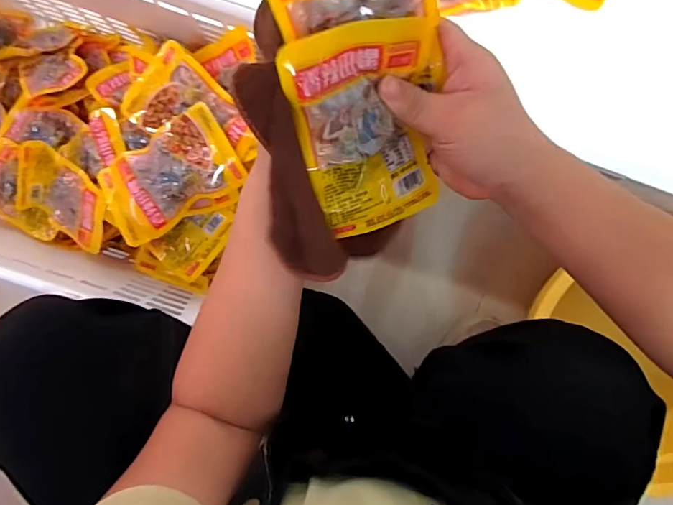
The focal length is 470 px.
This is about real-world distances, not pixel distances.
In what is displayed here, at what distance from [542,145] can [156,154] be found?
1.089 feet

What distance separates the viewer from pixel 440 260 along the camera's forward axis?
0.651 meters

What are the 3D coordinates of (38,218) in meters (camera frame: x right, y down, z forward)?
(-0.333, -0.038, 0.516)

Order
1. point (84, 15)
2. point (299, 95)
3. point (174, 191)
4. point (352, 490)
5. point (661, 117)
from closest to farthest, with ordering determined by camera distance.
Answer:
point (299, 95) → point (352, 490) → point (174, 191) → point (84, 15) → point (661, 117)

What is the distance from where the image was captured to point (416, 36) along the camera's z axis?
249 millimetres

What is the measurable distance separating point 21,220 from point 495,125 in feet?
1.665

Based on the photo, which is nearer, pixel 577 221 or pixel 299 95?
pixel 299 95

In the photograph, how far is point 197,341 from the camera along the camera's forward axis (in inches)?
13.29

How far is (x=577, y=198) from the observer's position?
0.906ft

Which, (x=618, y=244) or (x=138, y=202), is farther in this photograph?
(x=138, y=202)

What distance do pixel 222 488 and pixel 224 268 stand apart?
14.0 centimetres

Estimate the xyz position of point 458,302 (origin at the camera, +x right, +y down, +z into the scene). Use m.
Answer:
(0.174, 0.072, 0.672)

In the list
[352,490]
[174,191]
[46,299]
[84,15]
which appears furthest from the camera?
[84,15]

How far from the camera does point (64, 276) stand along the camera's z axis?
1.494 ft

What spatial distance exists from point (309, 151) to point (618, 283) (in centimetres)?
20.5

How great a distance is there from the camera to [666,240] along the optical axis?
11.02 inches

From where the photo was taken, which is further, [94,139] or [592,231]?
[94,139]

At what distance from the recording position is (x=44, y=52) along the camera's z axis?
0.513 m

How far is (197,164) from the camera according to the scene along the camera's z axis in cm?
43.8

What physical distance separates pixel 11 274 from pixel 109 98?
0.667 ft

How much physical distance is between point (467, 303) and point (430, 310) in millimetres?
52

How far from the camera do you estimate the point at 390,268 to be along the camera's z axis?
648 millimetres

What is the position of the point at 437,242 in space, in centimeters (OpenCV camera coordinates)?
(13.8, -1.4, 64.1)
